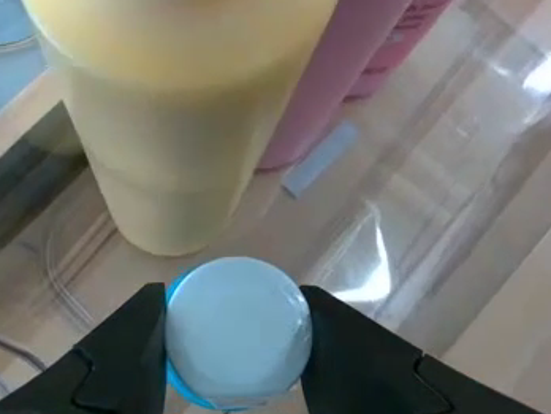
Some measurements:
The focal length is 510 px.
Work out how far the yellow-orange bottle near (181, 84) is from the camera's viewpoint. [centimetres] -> 7 centimetres
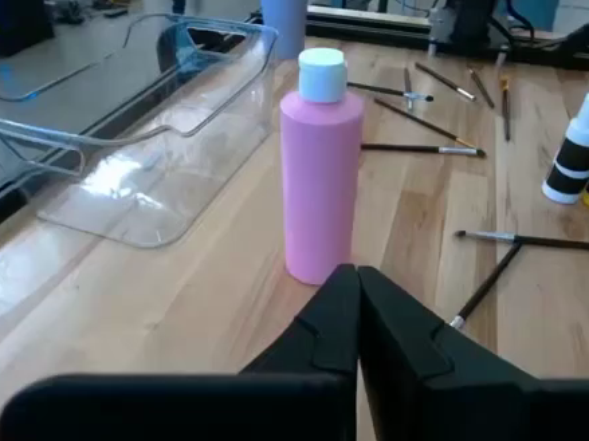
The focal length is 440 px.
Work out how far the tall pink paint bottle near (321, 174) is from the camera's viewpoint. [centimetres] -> 26 centimetres
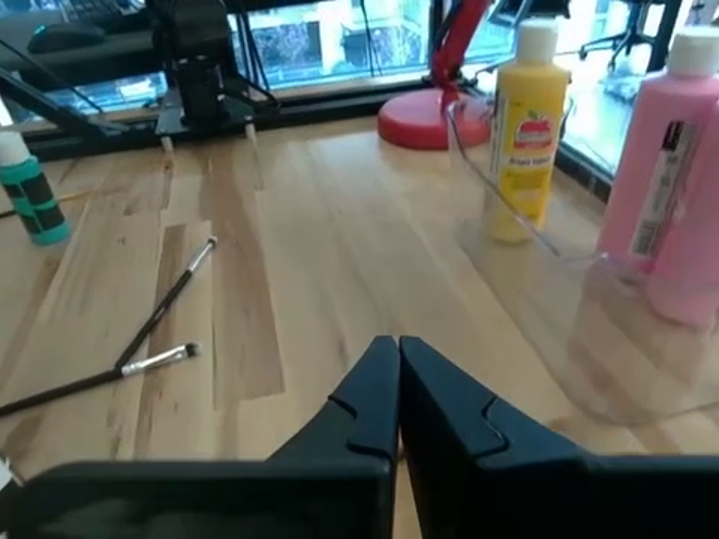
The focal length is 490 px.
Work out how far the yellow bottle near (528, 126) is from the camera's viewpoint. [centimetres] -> 35 centimetres
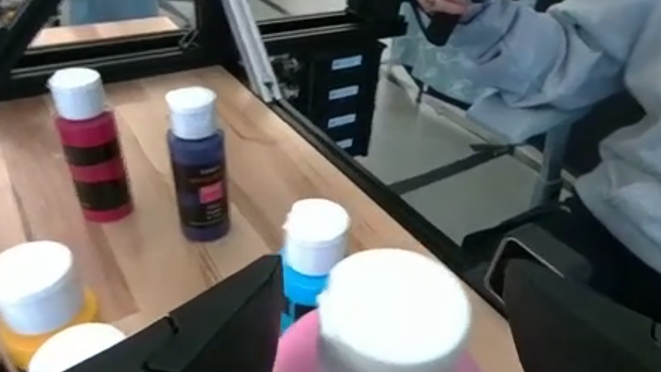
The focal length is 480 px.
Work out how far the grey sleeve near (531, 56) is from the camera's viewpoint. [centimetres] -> 58 centimetres
